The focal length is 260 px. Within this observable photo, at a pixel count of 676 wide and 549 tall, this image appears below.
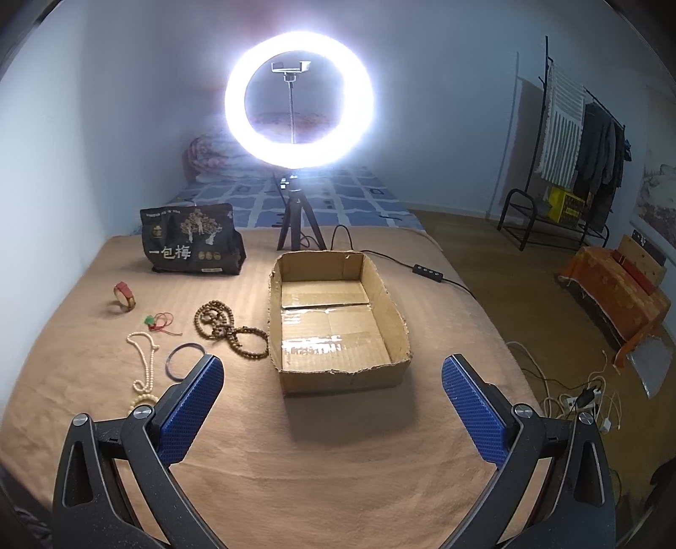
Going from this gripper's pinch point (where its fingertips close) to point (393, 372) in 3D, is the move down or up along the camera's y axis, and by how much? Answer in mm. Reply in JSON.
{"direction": "down", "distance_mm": 75}

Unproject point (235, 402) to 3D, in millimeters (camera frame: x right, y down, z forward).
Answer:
(-125, 156, 291)

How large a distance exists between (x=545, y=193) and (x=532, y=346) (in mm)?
1560

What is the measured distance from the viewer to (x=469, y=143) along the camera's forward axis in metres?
1.543

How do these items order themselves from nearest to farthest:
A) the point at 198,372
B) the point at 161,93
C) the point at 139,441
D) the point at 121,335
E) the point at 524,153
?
the point at 139,441, the point at 198,372, the point at 121,335, the point at 161,93, the point at 524,153

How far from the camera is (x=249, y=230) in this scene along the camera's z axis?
0.685 metres

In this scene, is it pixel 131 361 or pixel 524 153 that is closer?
pixel 131 361

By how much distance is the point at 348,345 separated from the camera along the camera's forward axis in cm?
37.7

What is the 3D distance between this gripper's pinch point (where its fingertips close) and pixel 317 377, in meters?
0.160

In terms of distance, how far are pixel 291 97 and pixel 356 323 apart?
407 millimetres

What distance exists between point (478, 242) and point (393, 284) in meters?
1.315

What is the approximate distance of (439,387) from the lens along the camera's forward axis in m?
0.325

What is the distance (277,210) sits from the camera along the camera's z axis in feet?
2.757

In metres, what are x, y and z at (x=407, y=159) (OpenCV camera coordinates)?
(0.524, -0.847, 1.625)

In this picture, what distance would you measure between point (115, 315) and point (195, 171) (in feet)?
3.162

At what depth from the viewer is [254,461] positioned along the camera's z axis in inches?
9.13

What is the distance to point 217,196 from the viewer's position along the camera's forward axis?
947 mm

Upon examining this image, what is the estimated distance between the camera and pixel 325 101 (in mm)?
1246

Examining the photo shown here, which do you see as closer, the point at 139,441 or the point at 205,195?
the point at 139,441

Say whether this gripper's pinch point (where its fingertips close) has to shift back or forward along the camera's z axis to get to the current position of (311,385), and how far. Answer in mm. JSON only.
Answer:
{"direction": "forward", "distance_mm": 157}

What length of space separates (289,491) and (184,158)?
1362 mm

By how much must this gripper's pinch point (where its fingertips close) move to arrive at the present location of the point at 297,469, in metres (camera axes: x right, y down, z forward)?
(-0.040, 0.171, 0.101)

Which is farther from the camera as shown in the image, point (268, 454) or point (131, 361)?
point (131, 361)

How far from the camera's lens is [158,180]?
83.9 centimetres

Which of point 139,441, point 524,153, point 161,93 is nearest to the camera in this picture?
point 139,441

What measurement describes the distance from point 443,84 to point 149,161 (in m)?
1.788

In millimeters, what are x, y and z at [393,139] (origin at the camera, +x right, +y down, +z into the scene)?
(411, -949, 1534)
